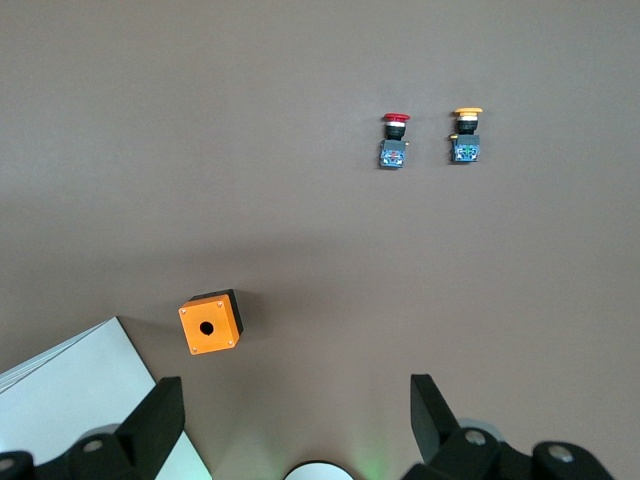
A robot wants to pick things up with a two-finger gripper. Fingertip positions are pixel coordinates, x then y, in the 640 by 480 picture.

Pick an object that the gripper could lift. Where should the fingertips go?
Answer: [[375, 139], [410, 143]]

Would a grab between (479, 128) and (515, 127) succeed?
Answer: No

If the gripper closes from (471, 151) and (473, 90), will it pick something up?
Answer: No

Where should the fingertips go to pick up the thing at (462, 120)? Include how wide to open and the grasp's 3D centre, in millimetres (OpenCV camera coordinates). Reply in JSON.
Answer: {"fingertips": [[445, 135], [481, 136]], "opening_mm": 53, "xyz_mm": [213, -159, 580]}

